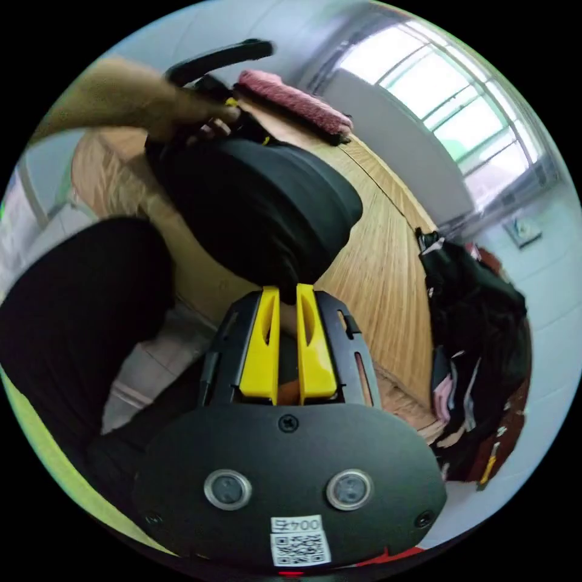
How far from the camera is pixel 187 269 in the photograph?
0.251 m

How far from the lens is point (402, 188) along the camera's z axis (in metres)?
1.104

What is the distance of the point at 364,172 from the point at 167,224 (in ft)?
2.971

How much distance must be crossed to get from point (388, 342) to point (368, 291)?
0.132 metres

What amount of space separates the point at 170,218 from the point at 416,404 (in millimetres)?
746

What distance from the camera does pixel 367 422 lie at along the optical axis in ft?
0.142

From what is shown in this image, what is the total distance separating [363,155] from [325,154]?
629 millimetres

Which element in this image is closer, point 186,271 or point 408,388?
point 186,271

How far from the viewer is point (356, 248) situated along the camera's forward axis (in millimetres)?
395

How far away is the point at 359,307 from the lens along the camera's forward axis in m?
0.334

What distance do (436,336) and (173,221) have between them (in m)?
0.883

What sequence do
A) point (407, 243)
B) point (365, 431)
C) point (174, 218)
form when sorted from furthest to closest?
1. point (407, 243)
2. point (174, 218)
3. point (365, 431)

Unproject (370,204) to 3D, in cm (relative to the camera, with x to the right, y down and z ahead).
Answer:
(30.2, -35.0, 55.1)

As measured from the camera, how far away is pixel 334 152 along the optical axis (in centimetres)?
60.2

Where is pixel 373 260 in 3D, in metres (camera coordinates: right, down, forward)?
(0.221, -0.096, 0.419)

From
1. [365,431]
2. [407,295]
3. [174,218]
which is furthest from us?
[407,295]

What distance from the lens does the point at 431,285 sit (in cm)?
59.7

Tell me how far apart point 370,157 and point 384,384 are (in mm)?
1494

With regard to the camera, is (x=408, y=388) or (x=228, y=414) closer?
(x=228, y=414)

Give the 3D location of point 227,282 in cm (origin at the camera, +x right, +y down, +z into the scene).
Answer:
(-9.5, -2.1, 24.1)

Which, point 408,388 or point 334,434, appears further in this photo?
point 408,388

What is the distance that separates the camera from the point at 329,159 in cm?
53.2

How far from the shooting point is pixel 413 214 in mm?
927
